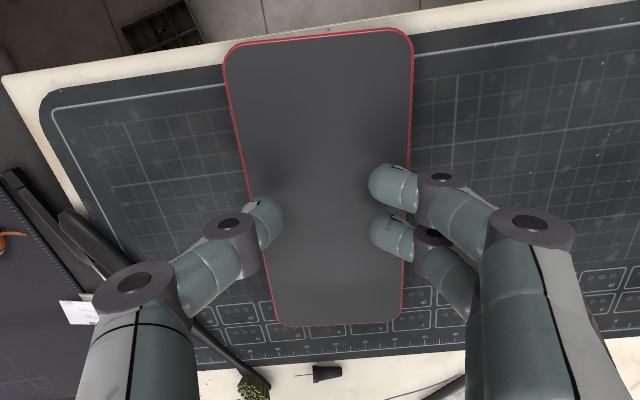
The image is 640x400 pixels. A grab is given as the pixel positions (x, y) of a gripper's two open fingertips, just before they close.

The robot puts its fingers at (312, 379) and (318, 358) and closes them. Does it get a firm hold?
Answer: Yes

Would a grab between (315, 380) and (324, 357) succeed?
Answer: Yes

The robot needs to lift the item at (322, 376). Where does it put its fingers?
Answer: [[322, 384], [331, 354]]

